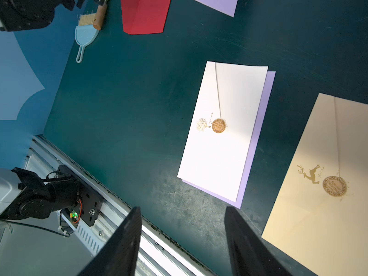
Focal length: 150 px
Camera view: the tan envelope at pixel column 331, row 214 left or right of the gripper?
Measured against the claw, the tan envelope at pixel column 331, row 214 lies right.
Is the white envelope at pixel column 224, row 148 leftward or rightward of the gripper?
To line up with the white envelope at pixel column 224, row 148, the gripper must shift right.
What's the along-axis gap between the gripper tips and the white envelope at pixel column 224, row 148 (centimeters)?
In the gripper's forward direction, the gap from the tips to the white envelope at pixel column 224, row 148 measures 17.5cm.
